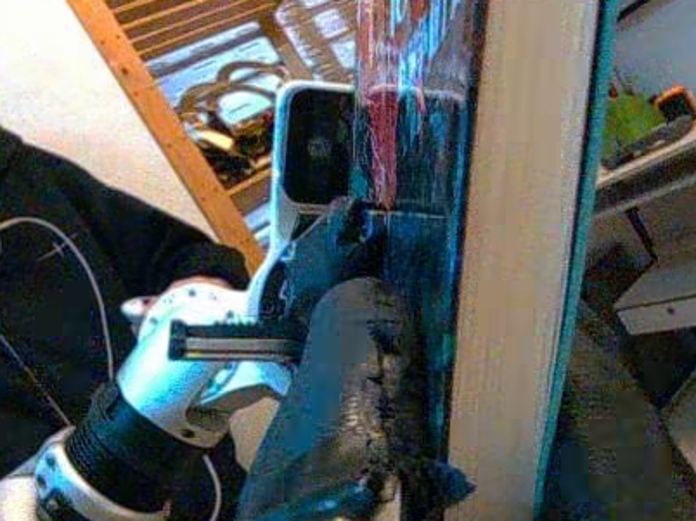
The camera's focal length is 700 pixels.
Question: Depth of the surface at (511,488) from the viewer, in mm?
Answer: ~62 mm.

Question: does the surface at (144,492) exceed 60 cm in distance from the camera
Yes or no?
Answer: No.

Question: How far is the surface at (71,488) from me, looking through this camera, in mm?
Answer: ~331 mm.

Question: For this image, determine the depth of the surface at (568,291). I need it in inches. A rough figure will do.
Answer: ~2 in.

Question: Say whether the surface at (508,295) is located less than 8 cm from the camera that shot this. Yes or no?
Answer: Yes.

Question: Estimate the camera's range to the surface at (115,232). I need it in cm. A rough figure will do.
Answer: ~92 cm.

